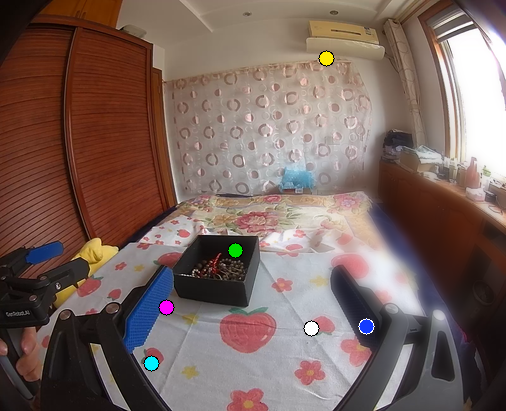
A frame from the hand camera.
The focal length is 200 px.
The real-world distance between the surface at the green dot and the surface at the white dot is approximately 8.1 in.
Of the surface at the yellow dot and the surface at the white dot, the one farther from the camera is the surface at the yellow dot.
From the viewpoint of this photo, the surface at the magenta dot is 10.9 in away.
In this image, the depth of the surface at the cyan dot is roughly 6.9 in.
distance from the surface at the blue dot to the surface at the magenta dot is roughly 12.1 in
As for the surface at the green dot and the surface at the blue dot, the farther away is the surface at the green dot.
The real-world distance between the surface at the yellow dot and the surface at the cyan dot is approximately 96.5 in.
